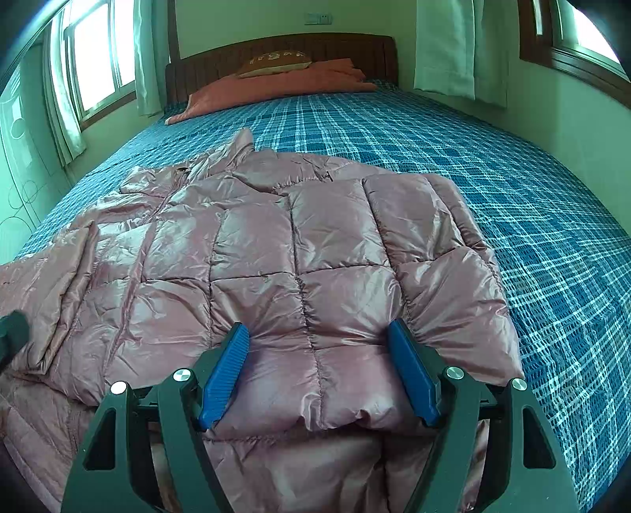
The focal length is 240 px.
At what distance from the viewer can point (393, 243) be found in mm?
138

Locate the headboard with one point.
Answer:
(276, 43)

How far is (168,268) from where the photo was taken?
132 mm

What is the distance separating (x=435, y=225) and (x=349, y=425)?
0.12 meters

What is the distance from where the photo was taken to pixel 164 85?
999 mm

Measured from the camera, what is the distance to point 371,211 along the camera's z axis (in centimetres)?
15.8

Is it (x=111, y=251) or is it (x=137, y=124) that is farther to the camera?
(x=137, y=124)

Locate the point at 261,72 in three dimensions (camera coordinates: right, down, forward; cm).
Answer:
(-28.3, -93.3, 88.9)

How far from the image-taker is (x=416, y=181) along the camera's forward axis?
171 millimetres

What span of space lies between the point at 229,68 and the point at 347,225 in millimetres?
1561

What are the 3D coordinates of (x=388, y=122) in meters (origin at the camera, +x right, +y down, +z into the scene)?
(0.139, -0.286, 0.418)

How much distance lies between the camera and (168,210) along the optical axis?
7.33 inches

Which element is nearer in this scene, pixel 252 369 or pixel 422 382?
pixel 422 382

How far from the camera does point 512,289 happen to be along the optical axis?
0.426 ft

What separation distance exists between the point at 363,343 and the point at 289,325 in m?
0.04

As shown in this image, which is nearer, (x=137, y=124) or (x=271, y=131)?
(x=271, y=131)

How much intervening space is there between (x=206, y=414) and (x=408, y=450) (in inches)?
3.11

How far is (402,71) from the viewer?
1.07 m
